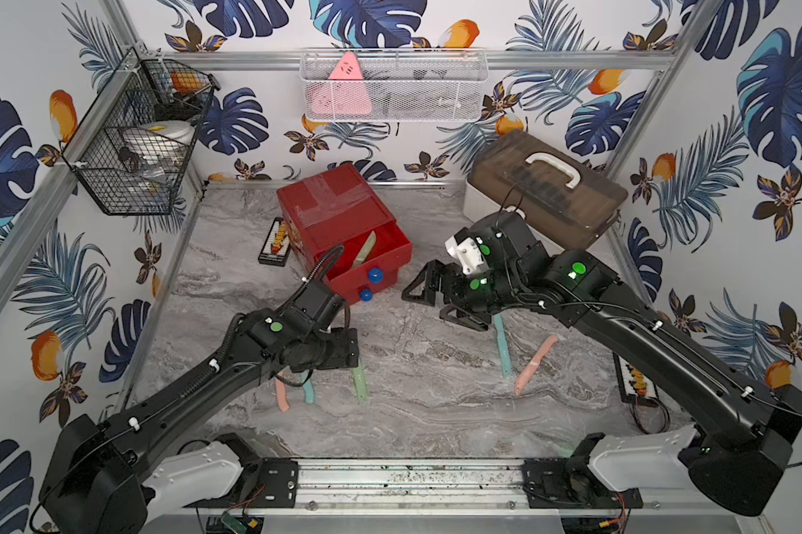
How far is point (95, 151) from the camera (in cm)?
76.1
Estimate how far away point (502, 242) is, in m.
0.531
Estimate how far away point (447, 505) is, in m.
0.751
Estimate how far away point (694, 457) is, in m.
0.467
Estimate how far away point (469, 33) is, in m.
0.926
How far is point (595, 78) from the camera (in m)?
1.012
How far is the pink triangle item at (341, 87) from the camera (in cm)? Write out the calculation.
Real size ≈ 11.6 cm
Opposite edges: (341, 59), (341, 115)
Apparent size = 115 − 59 = 56 px
Focal length ≈ 420 px
Depth = focal length × real size ÷ apparent size = 420 × 11.6 ÷ 56 = 87.0 cm
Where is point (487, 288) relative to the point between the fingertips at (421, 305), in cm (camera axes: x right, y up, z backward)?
7.9, 4.3, 11.4
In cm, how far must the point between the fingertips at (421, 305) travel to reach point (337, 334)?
15.3
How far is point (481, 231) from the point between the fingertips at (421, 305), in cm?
20.8
